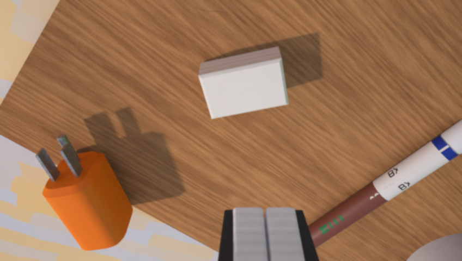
remaining TCP advance to the plug? In inches, please. Just the number.
2.1
Compute the distance along the gripper's forward axis from the finger tips to the block. In inches, please. Just the number.
2.7
gripper has to go left to reach the plug? Return a boolean.
true
